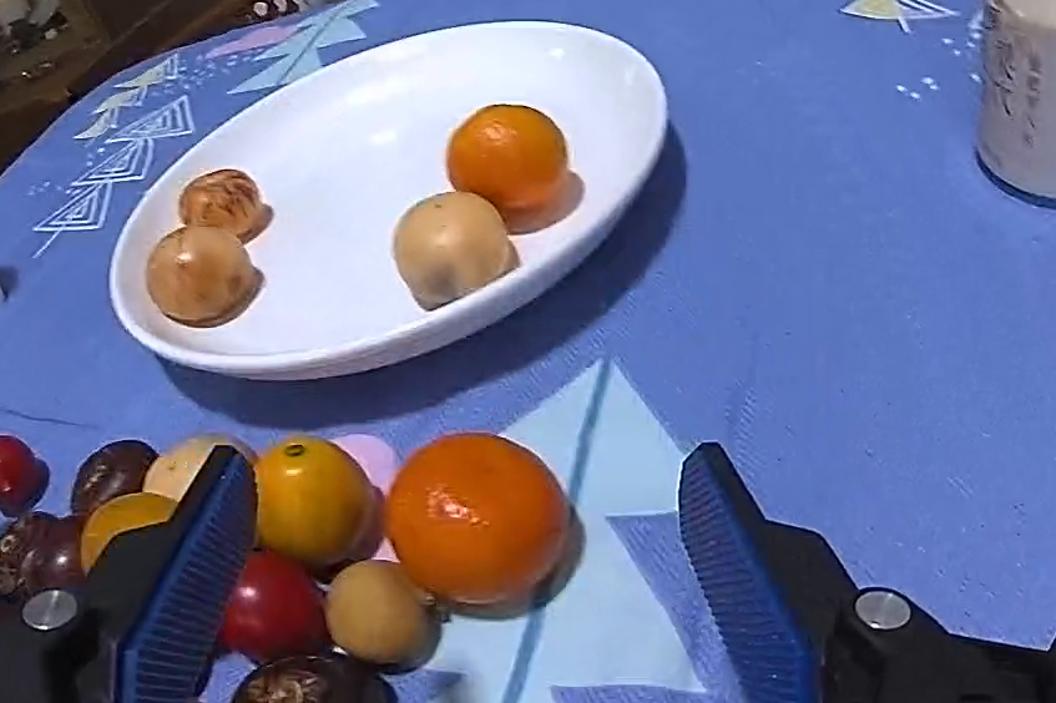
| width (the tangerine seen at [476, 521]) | 1.8 inches |
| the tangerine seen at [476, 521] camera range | 6.8 inches |
